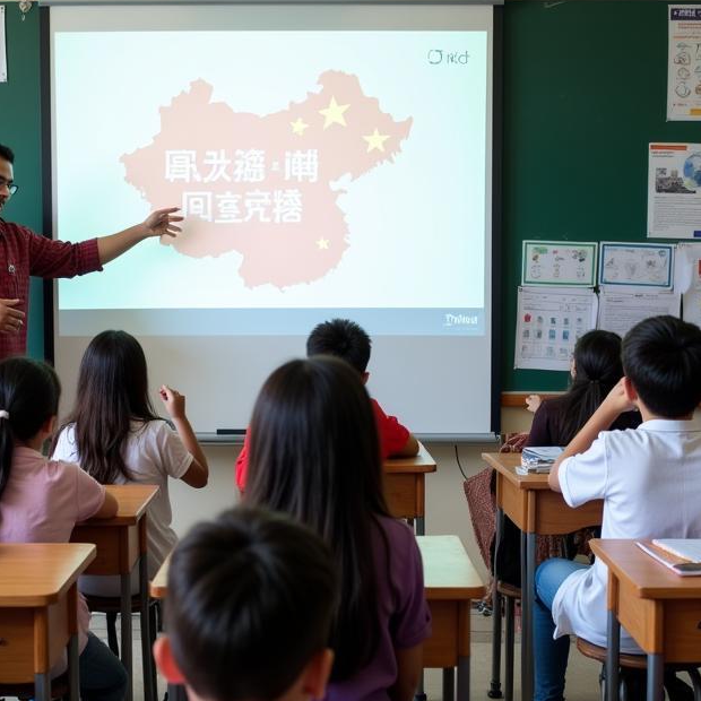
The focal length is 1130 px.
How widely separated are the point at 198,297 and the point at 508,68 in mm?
1525

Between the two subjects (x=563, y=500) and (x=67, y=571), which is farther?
(x=563, y=500)

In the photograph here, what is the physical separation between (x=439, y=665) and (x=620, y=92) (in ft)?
9.56

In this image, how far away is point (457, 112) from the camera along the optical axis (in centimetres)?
451

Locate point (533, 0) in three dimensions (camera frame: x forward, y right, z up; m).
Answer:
(4.49, 0.71, 1.37)

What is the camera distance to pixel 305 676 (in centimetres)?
106

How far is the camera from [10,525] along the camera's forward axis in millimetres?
2542

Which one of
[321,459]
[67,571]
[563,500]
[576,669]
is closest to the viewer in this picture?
[321,459]

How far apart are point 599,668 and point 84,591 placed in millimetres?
1906

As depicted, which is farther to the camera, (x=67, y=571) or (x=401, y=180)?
(x=401, y=180)

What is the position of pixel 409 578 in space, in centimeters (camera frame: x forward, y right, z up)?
(166, 9, -34)

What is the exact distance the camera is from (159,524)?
327cm

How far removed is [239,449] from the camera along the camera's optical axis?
177 inches

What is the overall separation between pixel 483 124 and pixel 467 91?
147mm

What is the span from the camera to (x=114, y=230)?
4.52 metres

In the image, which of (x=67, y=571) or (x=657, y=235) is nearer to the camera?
(x=67, y=571)

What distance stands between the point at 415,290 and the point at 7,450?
235cm

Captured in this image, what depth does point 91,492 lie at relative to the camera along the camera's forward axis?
2.65 m

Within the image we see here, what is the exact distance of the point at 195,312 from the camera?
14.9 ft

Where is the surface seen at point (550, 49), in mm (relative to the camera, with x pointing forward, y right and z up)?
(4499, 783, 1182)

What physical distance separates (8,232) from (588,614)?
8.62ft

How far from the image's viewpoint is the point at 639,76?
14.8 ft

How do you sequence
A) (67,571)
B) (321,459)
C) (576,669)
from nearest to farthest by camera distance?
(321,459), (67,571), (576,669)
